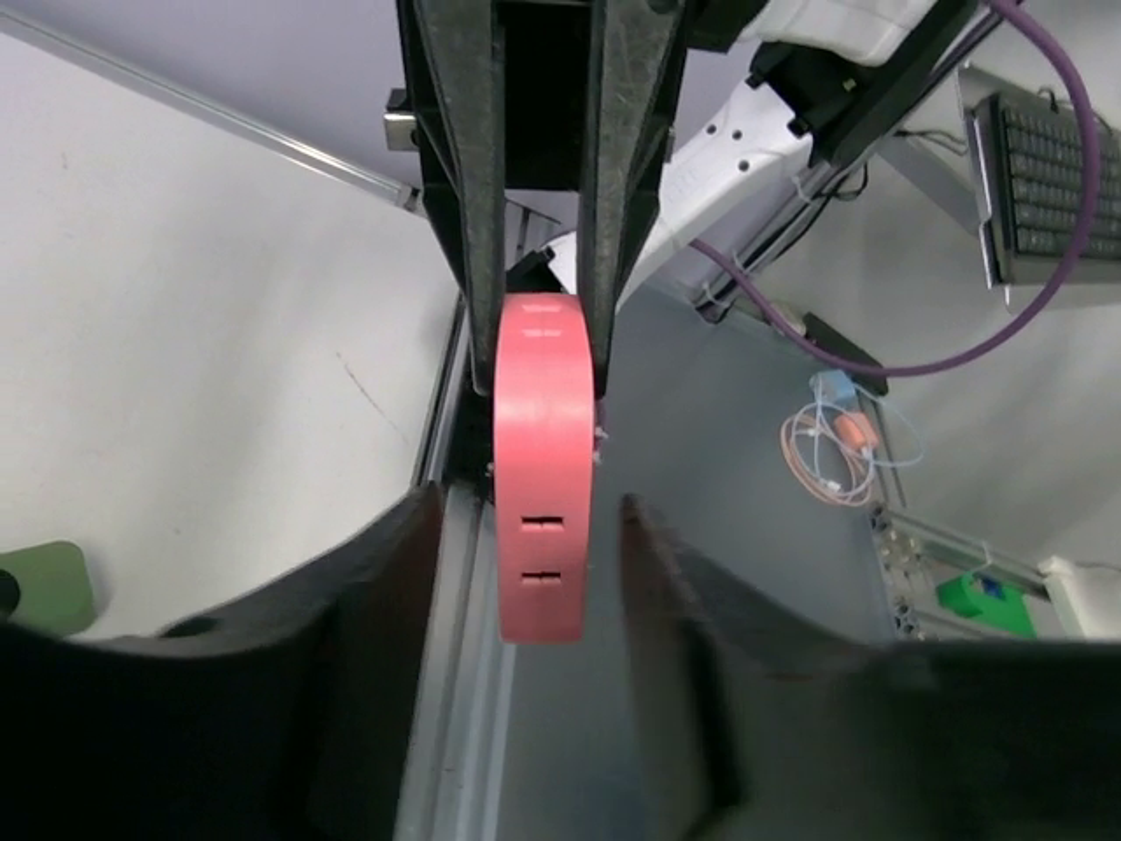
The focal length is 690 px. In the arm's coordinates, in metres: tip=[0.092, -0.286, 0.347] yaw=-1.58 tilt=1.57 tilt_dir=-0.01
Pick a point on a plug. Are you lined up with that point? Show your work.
Plug: pixel (540, 475)
Spot straight below the gripper: (530, 506)
Offset right in the image ≈ -0.007 m
Offset up in the image ≈ -0.008 m (measured in the arm's xy plane; from this camera angle, the point appears above the landing spot)
Image right, in the arm's axes = (cos(yaw), sin(yaw)) = (cos(-1.58), sin(-1.58)) = (-0.009, -1.000)
Image up, in the arm's axes = (-sin(yaw), cos(yaw)) = (1.000, -0.009)
Move = offset right × image right + offset up × image up = -0.007 × (-0.009, -1.000) + (-0.008) × (1.000, -0.009) = (-0.008, 0.007) m
New position = tip + move = (0.092, -0.286) + (-0.008, 0.007) = (0.084, -0.279) m
Distance to move = √((-0.008)² + 0.007²) = 0.011 m
Lined up (within 0.02 m)? 0.011 < 0.02, so yes
